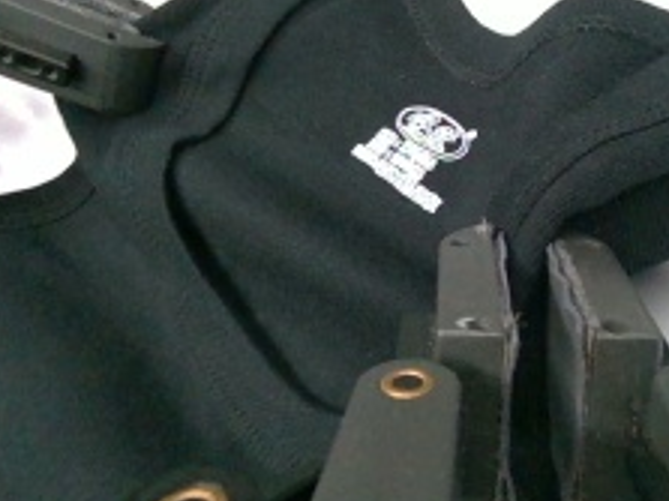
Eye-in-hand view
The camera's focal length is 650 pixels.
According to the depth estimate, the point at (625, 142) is 9cm from the camera.
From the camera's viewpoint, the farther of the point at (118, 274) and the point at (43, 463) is the point at (118, 274).
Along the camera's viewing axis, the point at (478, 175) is 13cm out.
